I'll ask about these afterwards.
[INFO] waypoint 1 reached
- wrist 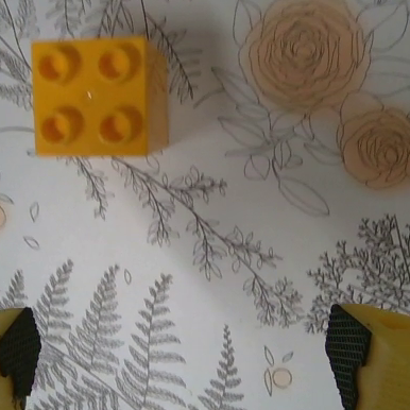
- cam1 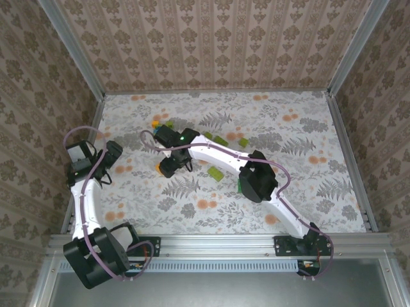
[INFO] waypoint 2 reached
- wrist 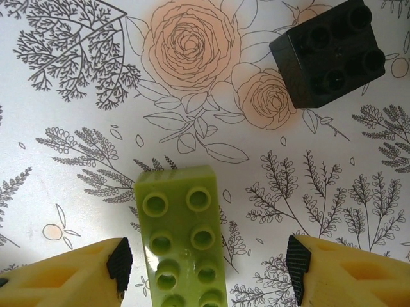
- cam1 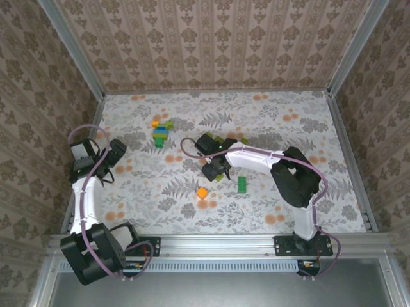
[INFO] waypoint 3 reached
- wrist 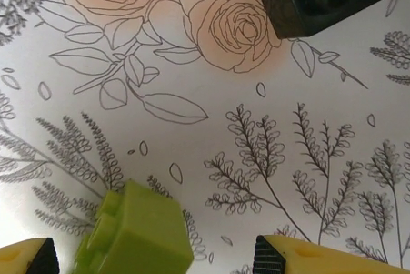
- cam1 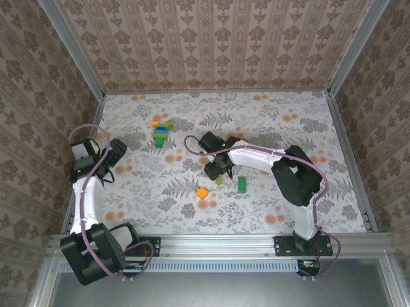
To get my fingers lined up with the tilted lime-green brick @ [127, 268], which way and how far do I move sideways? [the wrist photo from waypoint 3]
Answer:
Left by 0.7 cm.
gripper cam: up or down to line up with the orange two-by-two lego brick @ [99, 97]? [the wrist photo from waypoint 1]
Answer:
Up.
